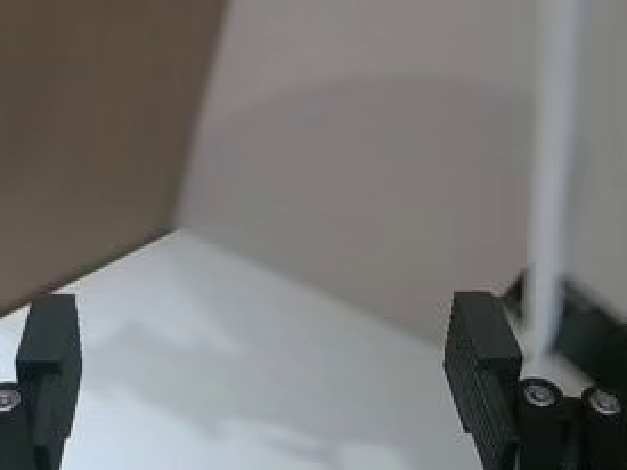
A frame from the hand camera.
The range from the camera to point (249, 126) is 84.5 centimetres.
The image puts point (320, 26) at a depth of 79.4 centimetres.
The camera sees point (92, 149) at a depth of 68.7 centimetres.
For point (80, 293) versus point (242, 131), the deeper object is point (242, 131).
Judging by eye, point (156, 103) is 75.6 centimetres from the camera.
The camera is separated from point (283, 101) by 82.6 centimetres.
